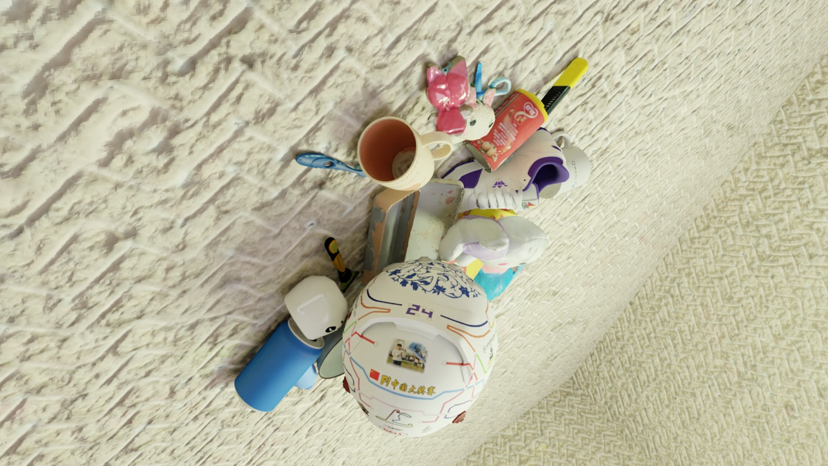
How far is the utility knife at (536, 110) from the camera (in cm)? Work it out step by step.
Edge pixels: (588, 64), (495, 158)
True size across the view ≈ 21.5 cm
Apparent size = √((588 − 495)² + (158 − 64)²) = 132 px
Focal length ≈ 590 px
Depth = focal length × true size / apparent size = 590 × 21.5 / 132 = 96.1 cm
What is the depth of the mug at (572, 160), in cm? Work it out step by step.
Edge pixels: (562, 131), (549, 198)
True size across the view ≈ 13.3 cm
Apparent size = √((562 − 549)² + (198 − 131)²) = 68 px
Depth = focal length × true size / apparent size = 590 × 13.3 / 68 = 115.4 cm
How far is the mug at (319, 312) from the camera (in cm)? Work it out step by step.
Edge pixels: (302, 280), (333, 332)
True size across the view ≈ 8.8 cm
Apparent size = √((333 − 302)² + (332 − 280)²) = 61 px
Depth = focal length × true size / apparent size = 590 × 8.8 / 61 = 85.1 cm
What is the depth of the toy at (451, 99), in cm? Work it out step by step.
Edge pixels: (433, 65), (451, 135)
True size across the view ≈ 9.5 cm
Apparent size = √((451 − 433)² + (135 − 65)²) = 72 px
Depth = focal length × true size / apparent size = 590 × 9.5 / 72 = 77.8 cm
